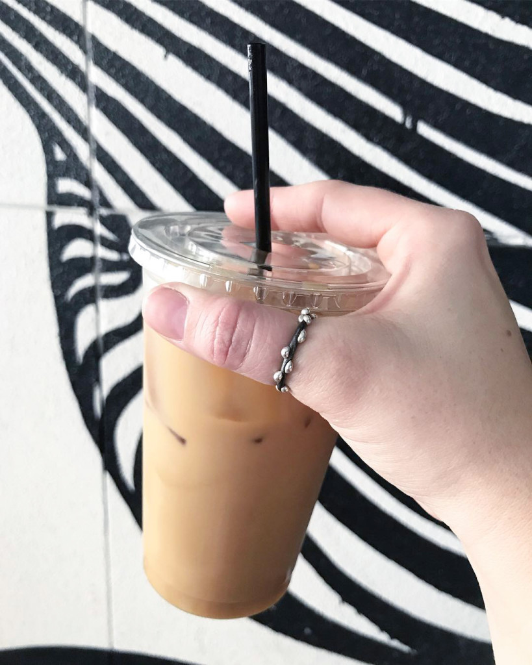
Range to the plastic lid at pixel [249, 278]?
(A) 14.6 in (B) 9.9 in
B
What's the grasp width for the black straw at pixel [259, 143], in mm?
6 mm
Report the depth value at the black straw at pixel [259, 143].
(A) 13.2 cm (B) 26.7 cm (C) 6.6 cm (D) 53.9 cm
B
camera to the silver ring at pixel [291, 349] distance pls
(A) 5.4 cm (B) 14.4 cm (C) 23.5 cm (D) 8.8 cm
C
